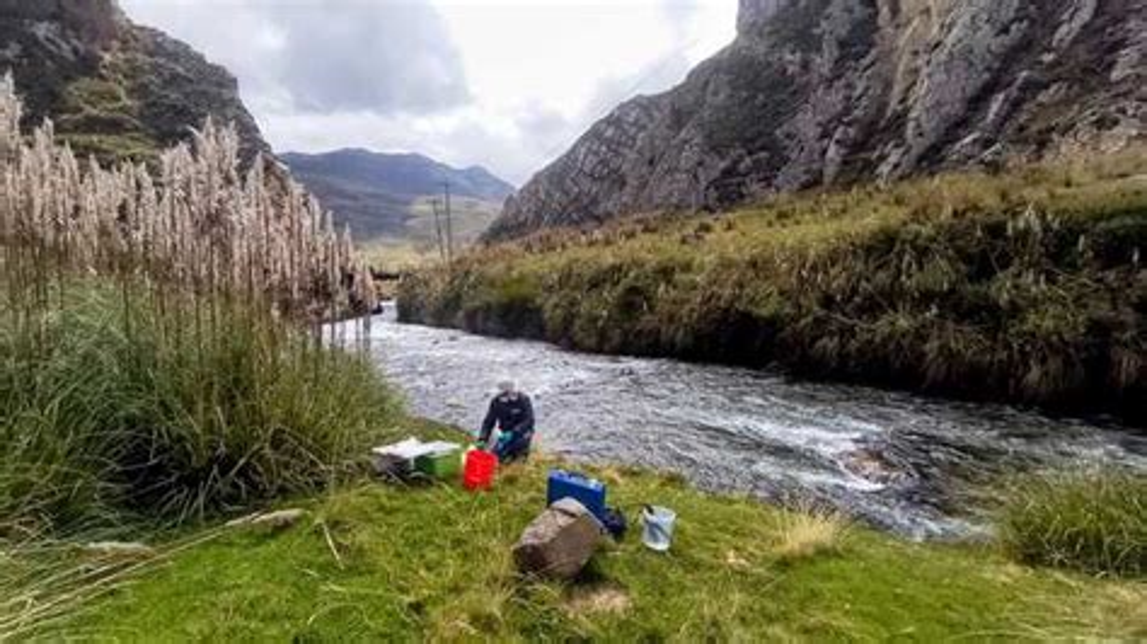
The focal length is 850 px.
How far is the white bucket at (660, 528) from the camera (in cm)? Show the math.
Opposite edges: (658, 506), (658, 552)
Real size ≈ 32.5 cm
Apparent size = 552 − 506 = 46 px
Distance from the camera = focal length × real size ÷ apparent size = 850 × 32.5 ÷ 46 = 600.5 cm
